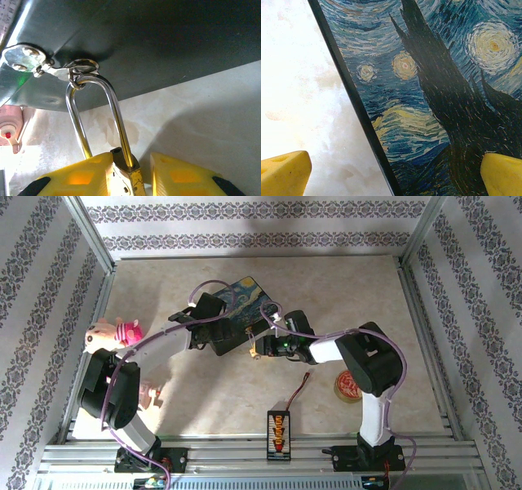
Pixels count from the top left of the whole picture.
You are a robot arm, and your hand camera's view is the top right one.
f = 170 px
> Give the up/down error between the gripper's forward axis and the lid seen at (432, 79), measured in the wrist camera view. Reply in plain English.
Roughly 0.039 meters up.
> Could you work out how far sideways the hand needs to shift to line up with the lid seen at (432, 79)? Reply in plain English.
0.020 meters to the right, roughly.
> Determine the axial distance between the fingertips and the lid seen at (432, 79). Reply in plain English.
It's 0.022 meters.
